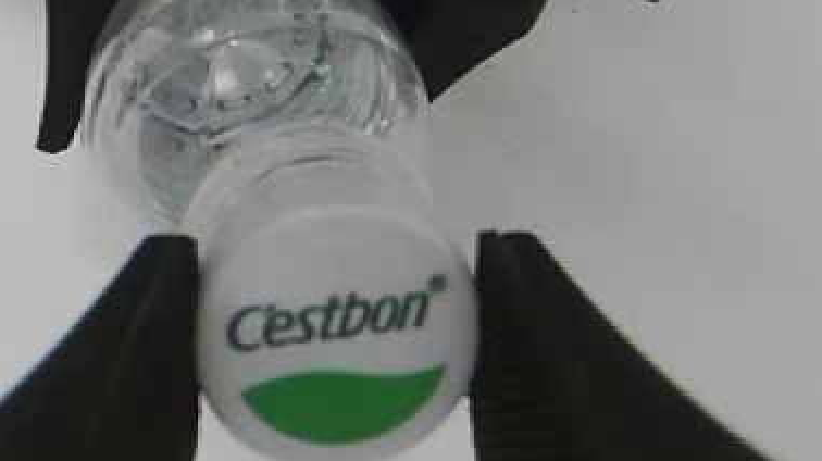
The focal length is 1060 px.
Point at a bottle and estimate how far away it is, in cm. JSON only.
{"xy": [255, 107], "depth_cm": 16.7}
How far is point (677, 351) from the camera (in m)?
0.329
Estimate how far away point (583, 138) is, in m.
0.308
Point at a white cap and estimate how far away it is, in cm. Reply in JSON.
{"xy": [338, 296], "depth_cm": 10.9}
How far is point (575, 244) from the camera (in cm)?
31.5
